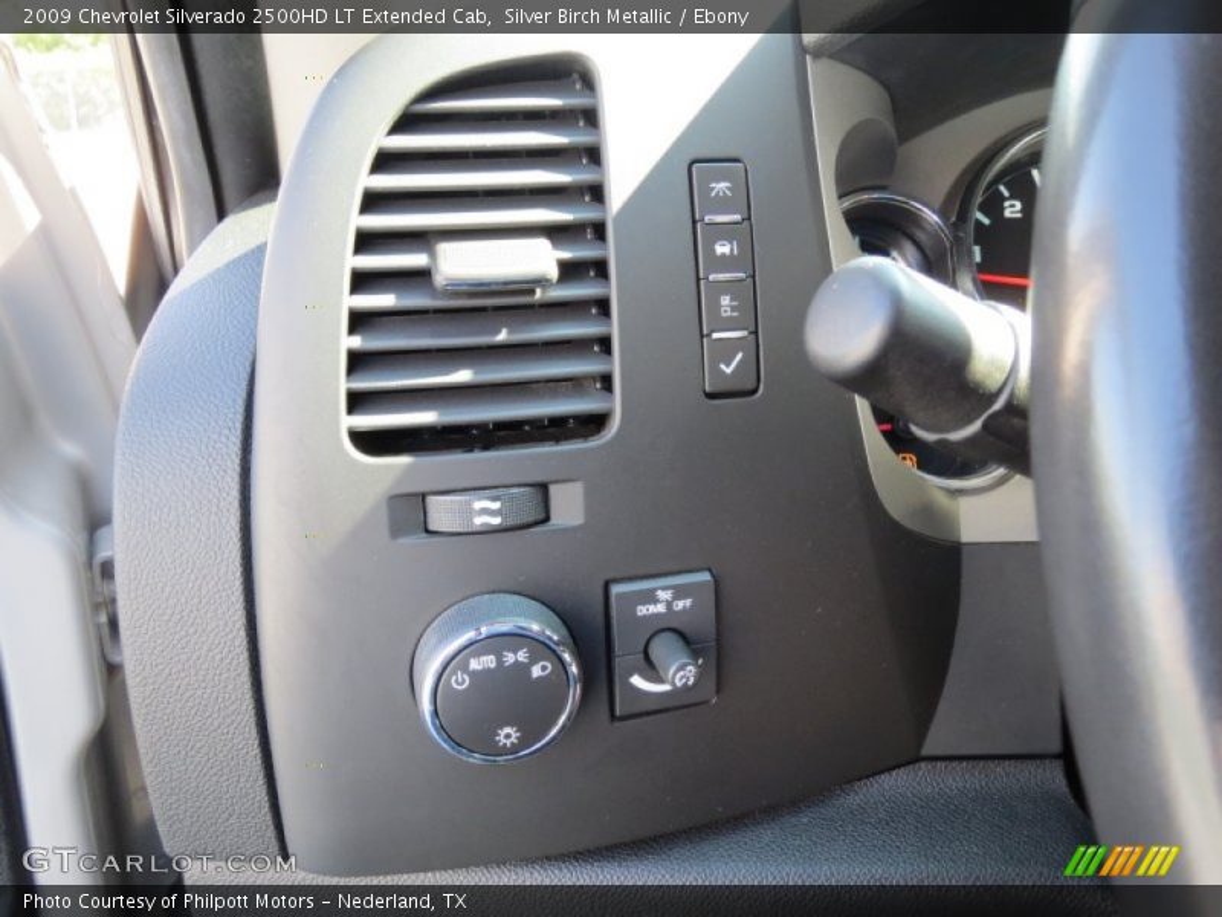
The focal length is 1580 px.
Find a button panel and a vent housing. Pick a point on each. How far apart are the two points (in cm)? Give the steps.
Button panel: pixel (724, 280), depth ~ 59.8 cm
Vent housing: pixel (492, 329), depth ~ 57.8 cm
Difference in the image plane ~ 8.9 cm
Depth difference = 59.8 - 57.8 = 2.0 cm
Total distance = sqrt(difference in the image plane**2 + depth difference**2) = sqrt(8.9**2 + 2.0**2) = 9.1 cm
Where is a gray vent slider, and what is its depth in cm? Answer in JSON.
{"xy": [494, 263], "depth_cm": 56.7}
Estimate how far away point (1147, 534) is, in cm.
41.5
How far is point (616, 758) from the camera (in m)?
0.619
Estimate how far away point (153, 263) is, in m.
0.819
